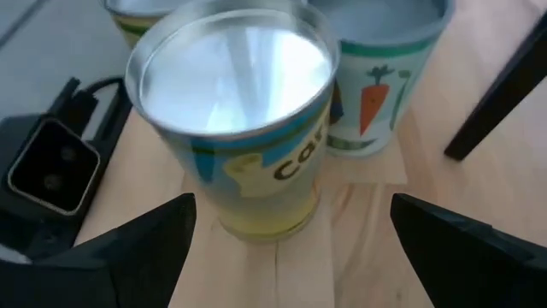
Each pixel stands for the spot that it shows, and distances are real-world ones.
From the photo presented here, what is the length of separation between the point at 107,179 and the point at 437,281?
19.2 centimetres

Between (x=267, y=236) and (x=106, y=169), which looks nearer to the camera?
(x=267, y=236)

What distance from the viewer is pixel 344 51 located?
11.8 cm

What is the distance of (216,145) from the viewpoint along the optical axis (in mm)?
78

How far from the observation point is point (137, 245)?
0.218ft

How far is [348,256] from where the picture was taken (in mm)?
148

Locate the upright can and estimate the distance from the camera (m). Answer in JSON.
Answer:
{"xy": [235, 111], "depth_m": 0.081}

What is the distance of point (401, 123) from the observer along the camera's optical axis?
19.1 cm

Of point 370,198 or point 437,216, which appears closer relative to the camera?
point 437,216

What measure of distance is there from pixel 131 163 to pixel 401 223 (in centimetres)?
17.1

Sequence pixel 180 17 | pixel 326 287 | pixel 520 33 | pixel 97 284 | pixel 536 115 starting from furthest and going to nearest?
1. pixel 520 33
2. pixel 536 115
3. pixel 326 287
4. pixel 180 17
5. pixel 97 284

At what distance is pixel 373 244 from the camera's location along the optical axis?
0.494 feet

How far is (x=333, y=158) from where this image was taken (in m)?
0.18

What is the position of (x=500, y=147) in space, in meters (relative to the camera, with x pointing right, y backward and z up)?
(0.146, -0.175, 0.005)

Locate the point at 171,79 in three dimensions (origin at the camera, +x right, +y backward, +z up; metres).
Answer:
(-0.033, -0.090, 0.025)

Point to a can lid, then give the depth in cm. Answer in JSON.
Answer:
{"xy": [235, 73], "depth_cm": 9.0}

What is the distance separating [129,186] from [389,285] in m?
0.17

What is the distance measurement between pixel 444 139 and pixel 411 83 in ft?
0.21

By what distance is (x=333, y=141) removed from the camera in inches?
6.72
